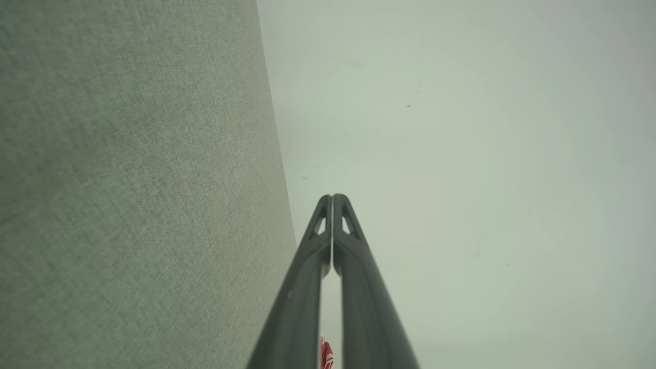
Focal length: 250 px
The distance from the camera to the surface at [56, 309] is 10.8 centimeters.
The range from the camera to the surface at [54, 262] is 10.7 centimeters.
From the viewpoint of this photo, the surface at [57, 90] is 10.4 centimeters away.
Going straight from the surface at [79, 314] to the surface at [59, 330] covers 1.0 centimeters.
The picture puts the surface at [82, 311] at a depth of 11.7 centimeters.
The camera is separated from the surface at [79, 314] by 11.6 centimeters.
